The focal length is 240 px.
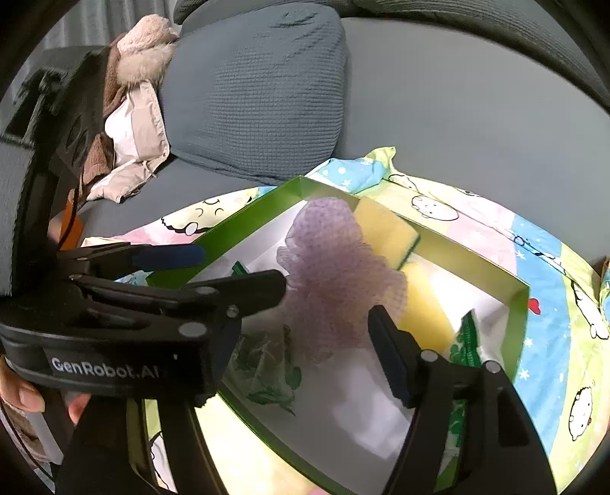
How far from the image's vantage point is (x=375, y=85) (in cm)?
34.6

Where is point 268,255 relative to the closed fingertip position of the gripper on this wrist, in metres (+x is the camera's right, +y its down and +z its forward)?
(-0.044, -0.029, 0.142)

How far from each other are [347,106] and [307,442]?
0.513 meters

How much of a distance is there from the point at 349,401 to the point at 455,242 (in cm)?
15.7

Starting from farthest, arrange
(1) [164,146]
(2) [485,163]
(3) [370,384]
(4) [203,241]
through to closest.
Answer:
(1) [164,146] > (2) [485,163] > (4) [203,241] > (3) [370,384]

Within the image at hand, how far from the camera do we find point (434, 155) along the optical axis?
353 mm

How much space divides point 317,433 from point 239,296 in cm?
13.6

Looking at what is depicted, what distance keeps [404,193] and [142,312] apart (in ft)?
1.278

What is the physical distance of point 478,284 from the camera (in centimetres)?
17.0

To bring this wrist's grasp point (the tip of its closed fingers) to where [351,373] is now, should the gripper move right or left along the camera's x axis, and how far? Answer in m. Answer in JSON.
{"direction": "right", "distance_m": 0.035}

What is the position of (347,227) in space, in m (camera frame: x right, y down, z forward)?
(0.023, -0.012, 0.132)

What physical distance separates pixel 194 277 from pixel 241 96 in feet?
0.906

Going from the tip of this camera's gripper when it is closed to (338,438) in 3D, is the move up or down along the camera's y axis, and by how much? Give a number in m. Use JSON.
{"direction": "down", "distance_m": 0.107}

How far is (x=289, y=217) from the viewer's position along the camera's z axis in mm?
280

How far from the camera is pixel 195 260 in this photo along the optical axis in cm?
16.7

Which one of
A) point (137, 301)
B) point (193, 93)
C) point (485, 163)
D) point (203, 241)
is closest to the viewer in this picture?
point (137, 301)

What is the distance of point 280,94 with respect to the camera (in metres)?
0.284

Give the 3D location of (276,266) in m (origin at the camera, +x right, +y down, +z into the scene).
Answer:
(-0.032, 0.019, 0.259)

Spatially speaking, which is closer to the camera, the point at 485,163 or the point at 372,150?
the point at 485,163

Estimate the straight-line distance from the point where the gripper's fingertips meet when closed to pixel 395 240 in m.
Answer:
0.083

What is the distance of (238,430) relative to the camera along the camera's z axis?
0.141 m

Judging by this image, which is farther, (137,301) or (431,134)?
(431,134)

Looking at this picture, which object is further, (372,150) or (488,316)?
(372,150)

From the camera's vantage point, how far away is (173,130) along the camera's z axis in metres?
0.421

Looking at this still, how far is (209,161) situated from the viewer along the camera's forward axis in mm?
413

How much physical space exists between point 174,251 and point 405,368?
0.524 feet

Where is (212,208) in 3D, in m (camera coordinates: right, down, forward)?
(-0.140, -0.060, 0.328)
